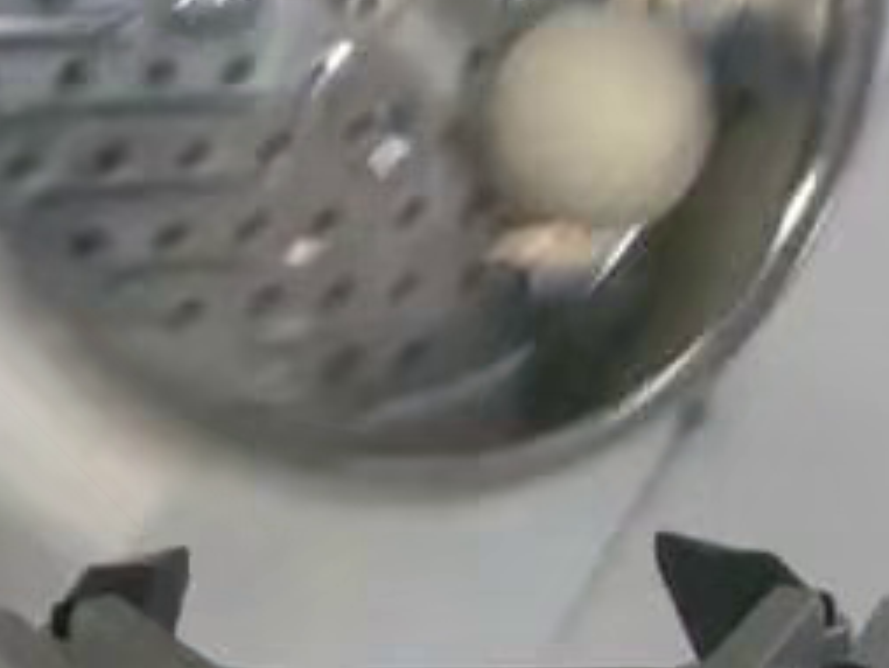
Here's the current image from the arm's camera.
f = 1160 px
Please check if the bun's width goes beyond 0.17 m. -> no
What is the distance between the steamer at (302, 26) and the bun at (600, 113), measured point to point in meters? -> 0.097 m
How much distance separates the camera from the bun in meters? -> 0.364 m
